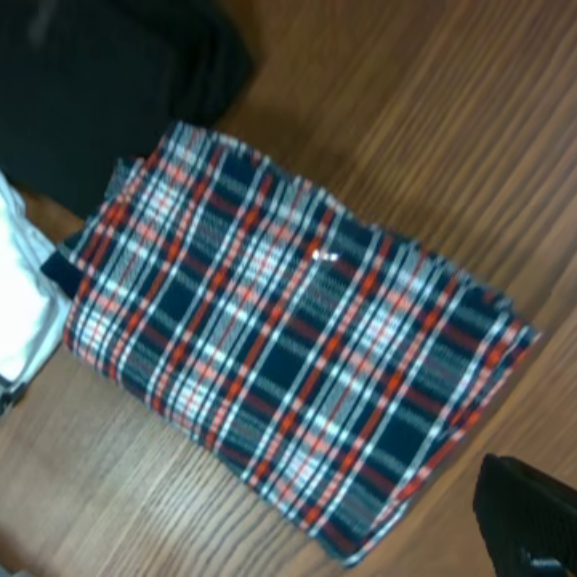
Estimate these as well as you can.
the plaid garment seen at 298,335 offset from the gripper tips along pointing direction	17.4 centimetres
lateral gap from the gripper to the plaid garment seen at 298,335	right by 3.1 centimetres
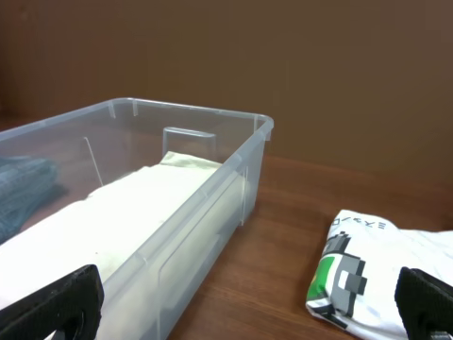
the denim seen at 5,184 offset from the gripper tips along pointing direction	23.2 centimetres
lateral gap from the gripper to the denim seen at 5,184	left by 28.8 centimetres
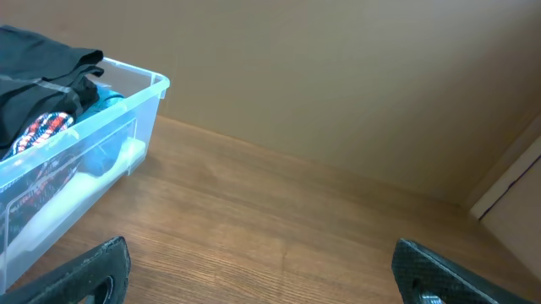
the container seen at 44,202 offset from the gripper tips along pointing direction	12.5 centimetres
lateral gap from the gripper to the container seen at 44,202	left by 19.8 centimetres
